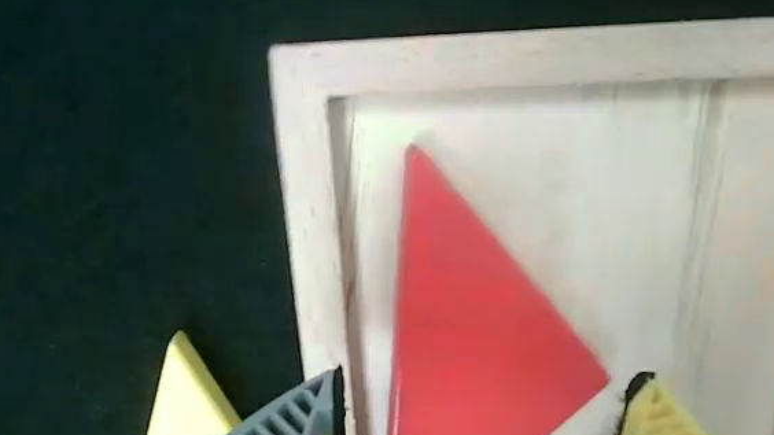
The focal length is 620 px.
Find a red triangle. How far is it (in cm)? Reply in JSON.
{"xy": [465, 371], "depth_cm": 13.1}
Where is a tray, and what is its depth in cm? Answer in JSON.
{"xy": [527, 62], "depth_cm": 11.9}
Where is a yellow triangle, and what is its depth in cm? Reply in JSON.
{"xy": [177, 413], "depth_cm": 13.7}
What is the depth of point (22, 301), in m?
0.134
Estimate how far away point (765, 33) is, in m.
0.116
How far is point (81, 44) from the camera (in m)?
0.118
